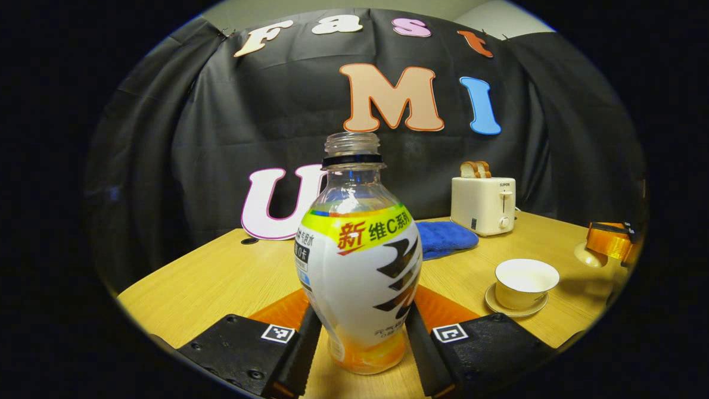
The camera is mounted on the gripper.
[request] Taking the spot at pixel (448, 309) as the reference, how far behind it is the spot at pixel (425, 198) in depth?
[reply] 50.3 centimetres, approximately.
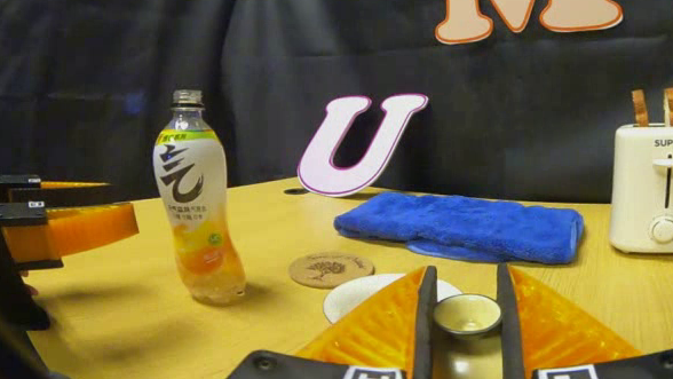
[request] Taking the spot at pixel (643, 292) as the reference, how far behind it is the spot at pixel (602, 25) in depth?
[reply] 20.4 centimetres, approximately.
